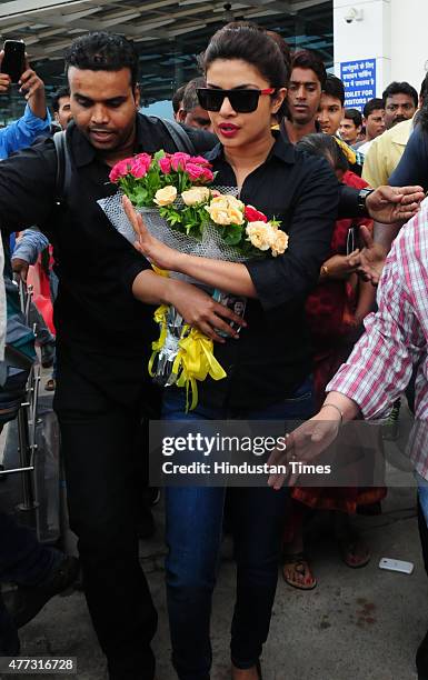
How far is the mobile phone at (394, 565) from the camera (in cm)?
313.6
